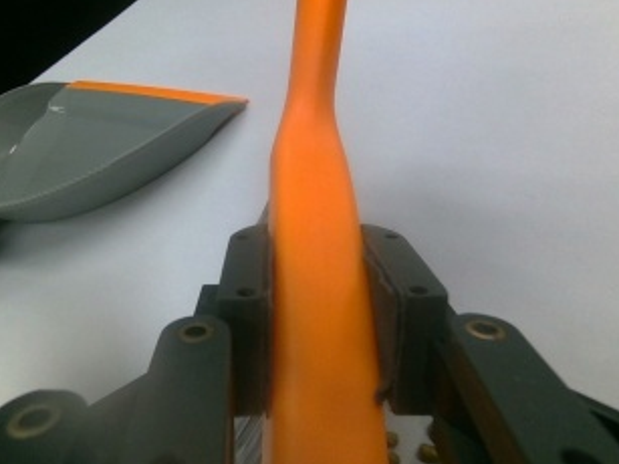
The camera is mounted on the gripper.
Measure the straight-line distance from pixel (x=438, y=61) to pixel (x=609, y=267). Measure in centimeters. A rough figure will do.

15

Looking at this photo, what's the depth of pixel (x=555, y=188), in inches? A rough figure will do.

7

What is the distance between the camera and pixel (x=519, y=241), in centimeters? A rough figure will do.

16

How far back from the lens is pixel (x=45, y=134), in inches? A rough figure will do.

12

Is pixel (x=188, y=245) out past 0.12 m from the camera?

Yes

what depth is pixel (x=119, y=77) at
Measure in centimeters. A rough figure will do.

34

